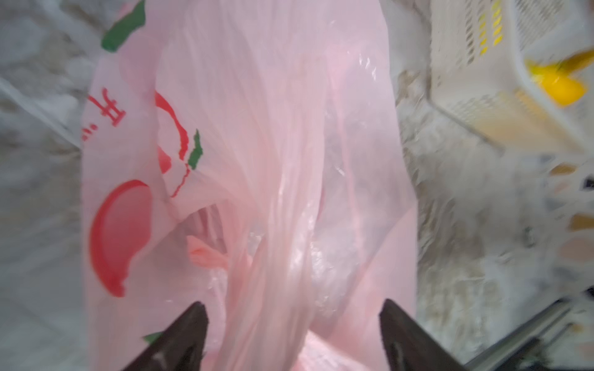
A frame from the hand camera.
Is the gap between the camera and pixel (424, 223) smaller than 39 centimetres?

Yes

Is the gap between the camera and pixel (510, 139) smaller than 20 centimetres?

No

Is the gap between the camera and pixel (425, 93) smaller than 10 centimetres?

No

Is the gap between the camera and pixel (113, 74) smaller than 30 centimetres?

Yes

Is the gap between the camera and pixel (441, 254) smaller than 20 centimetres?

No

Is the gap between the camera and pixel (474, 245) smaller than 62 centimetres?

Yes

